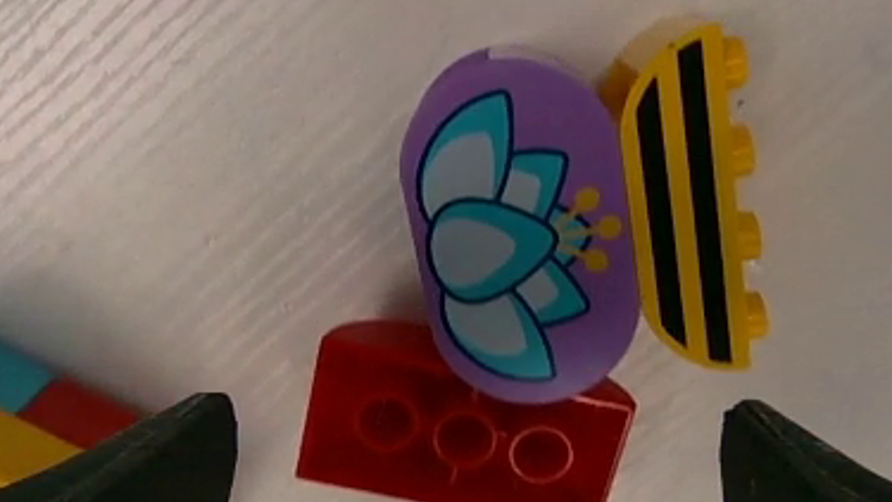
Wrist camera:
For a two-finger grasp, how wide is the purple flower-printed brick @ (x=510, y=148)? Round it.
~4 centimetres
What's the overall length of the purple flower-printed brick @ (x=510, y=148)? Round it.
~6 centimetres
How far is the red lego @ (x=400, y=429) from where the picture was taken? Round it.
~19 centimetres
